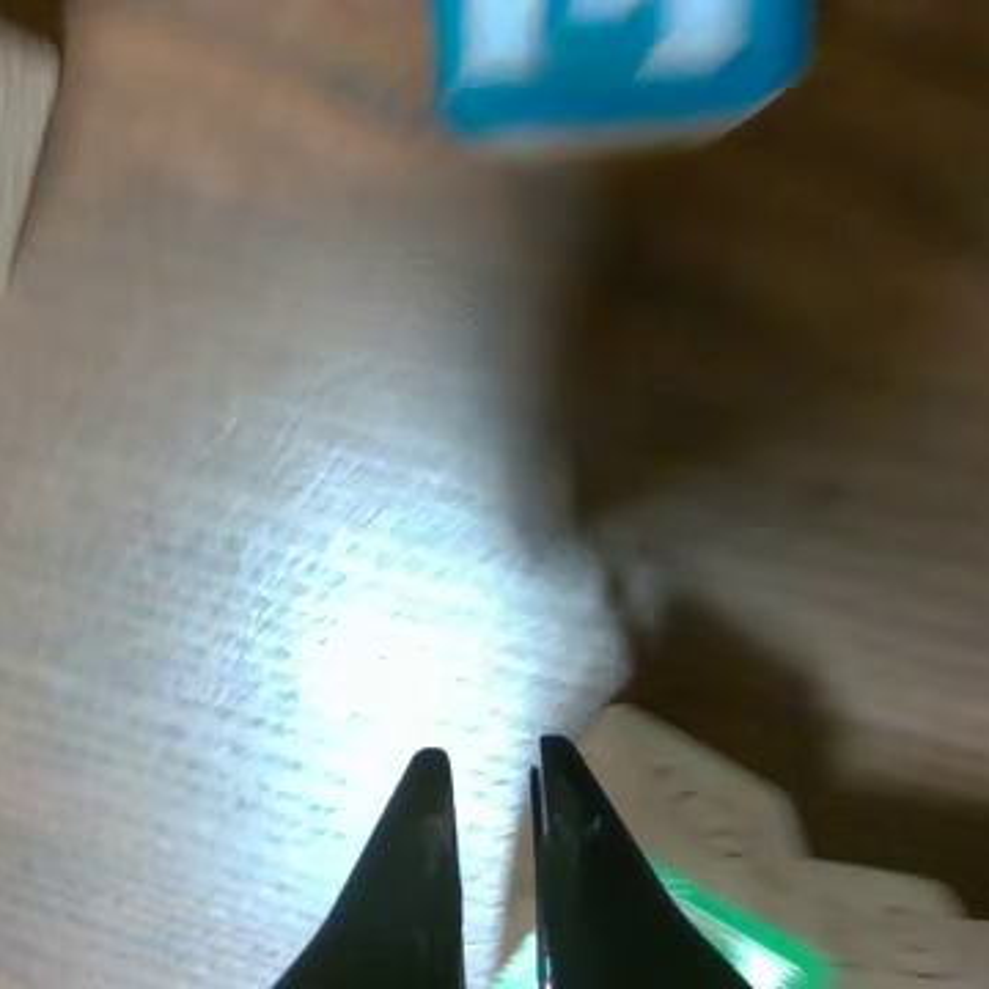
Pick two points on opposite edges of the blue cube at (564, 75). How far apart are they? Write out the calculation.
Real size ≈ 3.0 cm
Edge pixels: (435, 75), (800, 75)
Size in the image = 800 − 435 = 365 px
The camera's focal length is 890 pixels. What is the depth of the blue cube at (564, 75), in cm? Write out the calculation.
Distance from the camera = focal length × real size / size in the image = 890 × 3.0 / 365 = 7.3 cm
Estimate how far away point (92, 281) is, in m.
0.119
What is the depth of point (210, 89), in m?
0.109
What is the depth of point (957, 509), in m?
0.113
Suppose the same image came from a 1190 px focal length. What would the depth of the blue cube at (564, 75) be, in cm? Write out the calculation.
Distance from the camera = focal length × real size / size in the image = 1190 × 3.0 / 365 = 9.8 cm
